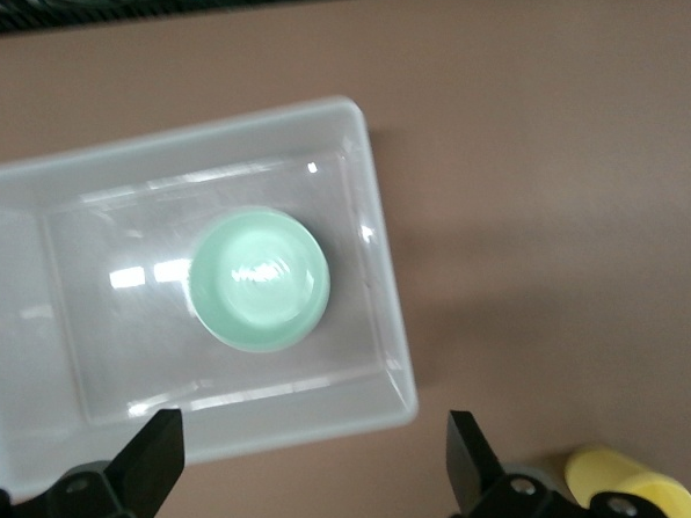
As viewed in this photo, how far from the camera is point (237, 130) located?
12.73 inches

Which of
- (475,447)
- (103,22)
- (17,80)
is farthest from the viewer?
(103,22)

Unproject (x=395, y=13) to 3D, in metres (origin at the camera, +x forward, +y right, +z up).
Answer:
(0.425, 0.047, 0.231)

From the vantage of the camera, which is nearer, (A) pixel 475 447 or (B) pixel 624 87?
(A) pixel 475 447

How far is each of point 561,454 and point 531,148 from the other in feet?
0.970

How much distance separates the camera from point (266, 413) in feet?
1.323

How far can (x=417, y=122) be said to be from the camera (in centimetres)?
42.5

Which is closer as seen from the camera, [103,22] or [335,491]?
[335,491]

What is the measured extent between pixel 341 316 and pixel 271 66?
245 mm

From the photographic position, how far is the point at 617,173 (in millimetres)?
427

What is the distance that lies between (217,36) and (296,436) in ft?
1.190

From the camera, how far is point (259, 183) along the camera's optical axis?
1.387ft

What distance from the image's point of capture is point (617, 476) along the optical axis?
370 mm

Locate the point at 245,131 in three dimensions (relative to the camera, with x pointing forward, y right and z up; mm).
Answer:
(330, -73, 93)

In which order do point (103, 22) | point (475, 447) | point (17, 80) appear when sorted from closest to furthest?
point (475, 447) → point (17, 80) → point (103, 22)

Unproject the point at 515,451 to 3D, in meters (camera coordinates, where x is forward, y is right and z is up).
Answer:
(0.428, 0.164, -0.186)

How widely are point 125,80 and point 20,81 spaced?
3.88 inches

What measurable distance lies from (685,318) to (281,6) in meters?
0.487

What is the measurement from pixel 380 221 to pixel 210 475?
0.299 metres

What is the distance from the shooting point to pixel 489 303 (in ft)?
1.401

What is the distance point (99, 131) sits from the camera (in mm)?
421

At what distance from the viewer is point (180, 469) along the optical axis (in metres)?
0.149
